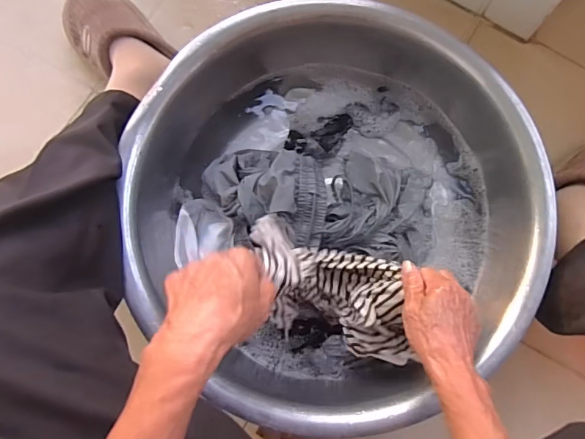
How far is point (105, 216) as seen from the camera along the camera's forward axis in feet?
1.776

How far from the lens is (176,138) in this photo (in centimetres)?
66.7

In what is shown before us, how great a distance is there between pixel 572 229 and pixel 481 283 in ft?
0.488

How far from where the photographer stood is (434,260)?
0.669 metres

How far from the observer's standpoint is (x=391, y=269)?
1.829 ft

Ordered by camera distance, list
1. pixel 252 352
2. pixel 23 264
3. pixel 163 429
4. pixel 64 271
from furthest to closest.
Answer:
1. pixel 252 352
2. pixel 64 271
3. pixel 23 264
4. pixel 163 429

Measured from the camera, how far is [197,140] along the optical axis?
2.426 feet

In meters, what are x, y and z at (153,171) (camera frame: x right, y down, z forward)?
(-0.186, -0.066, 0.635)

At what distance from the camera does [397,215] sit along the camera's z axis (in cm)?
68.2

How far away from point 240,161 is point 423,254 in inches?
12.08

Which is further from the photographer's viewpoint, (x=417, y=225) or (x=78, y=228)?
(x=417, y=225)

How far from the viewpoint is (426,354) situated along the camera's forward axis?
1.497ft

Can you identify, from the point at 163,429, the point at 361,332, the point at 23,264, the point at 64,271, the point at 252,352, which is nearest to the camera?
the point at 163,429

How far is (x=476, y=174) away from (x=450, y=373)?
0.367 meters

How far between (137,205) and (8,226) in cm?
17.8

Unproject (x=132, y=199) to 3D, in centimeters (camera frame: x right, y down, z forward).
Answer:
(-20.3, -2.6, 60.2)

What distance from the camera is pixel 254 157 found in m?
0.698

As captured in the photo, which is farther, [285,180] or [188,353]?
[285,180]

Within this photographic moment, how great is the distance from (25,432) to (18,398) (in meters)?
0.027

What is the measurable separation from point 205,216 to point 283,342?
0.223 meters

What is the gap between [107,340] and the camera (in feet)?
1.498

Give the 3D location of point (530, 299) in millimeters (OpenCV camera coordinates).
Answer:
(303, 101, 554)

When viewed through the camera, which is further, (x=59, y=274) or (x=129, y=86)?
(x=129, y=86)
